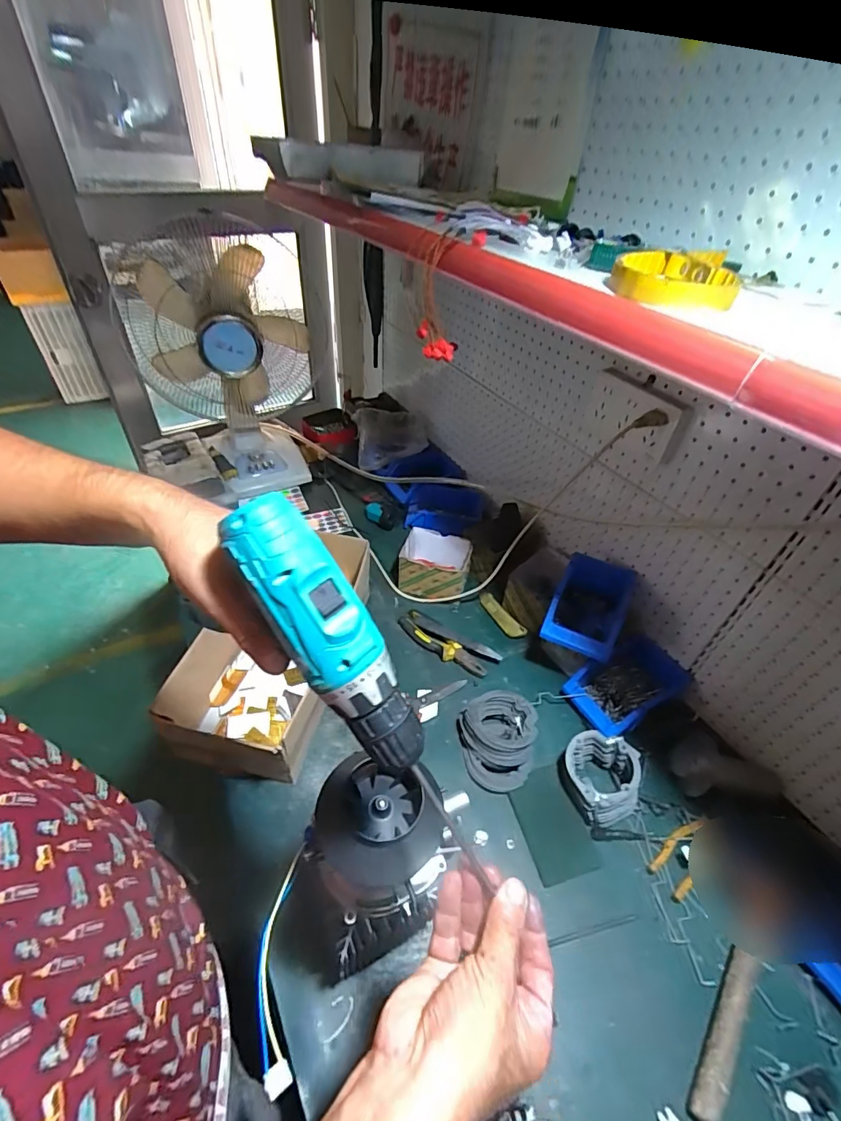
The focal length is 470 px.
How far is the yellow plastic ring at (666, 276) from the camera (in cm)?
43.3
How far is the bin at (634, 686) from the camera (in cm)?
81.2
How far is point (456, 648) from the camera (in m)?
0.886
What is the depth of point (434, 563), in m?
0.943
